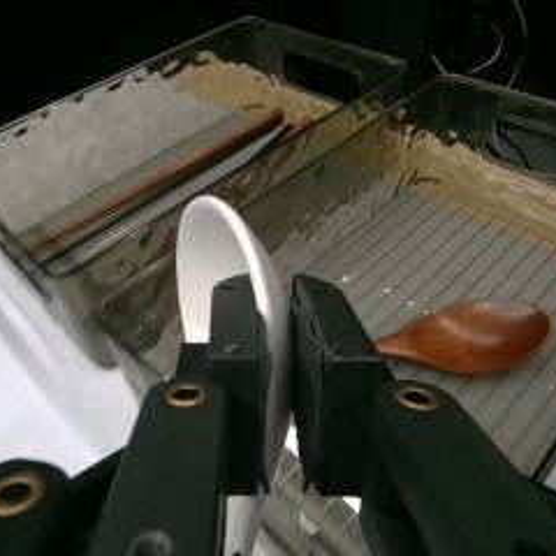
Q1. What's the range from the camera to the wooden spoon @ (464, 337)?
A1. 239 mm

Q2. 20 mm of clearance, enough for the wooden spoon @ (464, 337)? Reply YES or NO.
A2. NO

Q3. Please tell me how long the wooden spoon @ (464, 337) is.
A3. 75 mm

